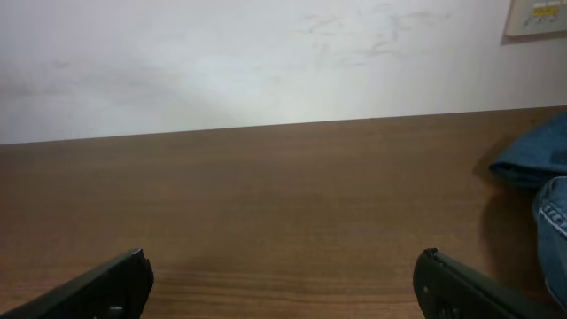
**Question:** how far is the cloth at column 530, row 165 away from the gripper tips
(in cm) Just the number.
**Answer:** 37.4

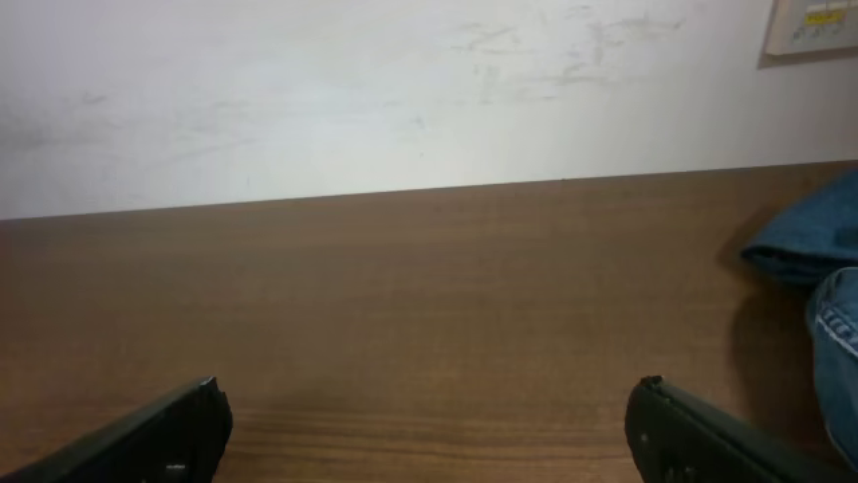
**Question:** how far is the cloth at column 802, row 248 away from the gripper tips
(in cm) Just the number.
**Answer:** 37.8

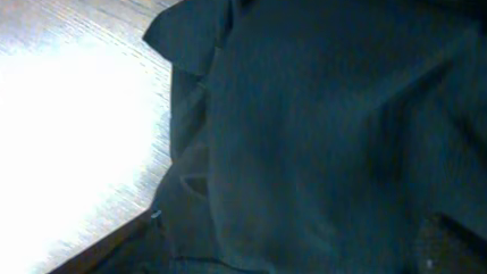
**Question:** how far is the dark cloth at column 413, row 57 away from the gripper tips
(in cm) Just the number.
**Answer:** 9.7

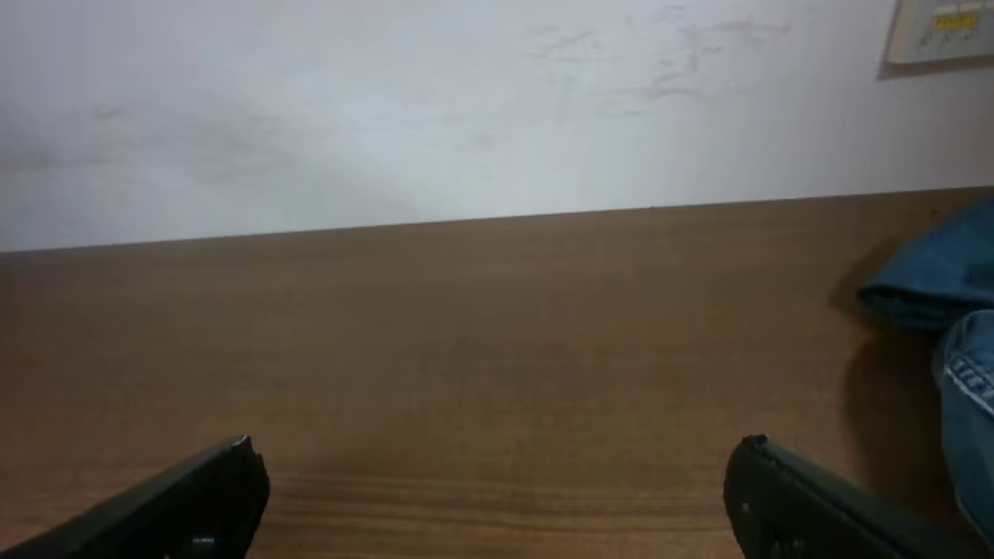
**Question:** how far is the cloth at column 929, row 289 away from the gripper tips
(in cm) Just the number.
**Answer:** 37.5

